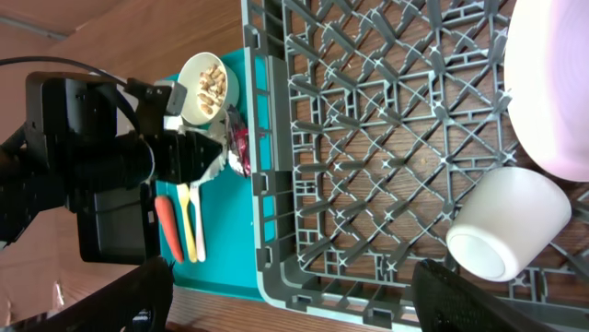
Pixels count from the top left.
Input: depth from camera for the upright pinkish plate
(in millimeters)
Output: Depth: 252 millimeters.
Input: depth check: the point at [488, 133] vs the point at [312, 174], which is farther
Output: It's the point at [312, 174].
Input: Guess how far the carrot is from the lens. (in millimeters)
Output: The carrot sits about 582 millimeters away.
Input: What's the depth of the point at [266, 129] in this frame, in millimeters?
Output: The depth is 397 millimeters.
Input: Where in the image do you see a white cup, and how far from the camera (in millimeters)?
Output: [506, 221], 234 millimeters
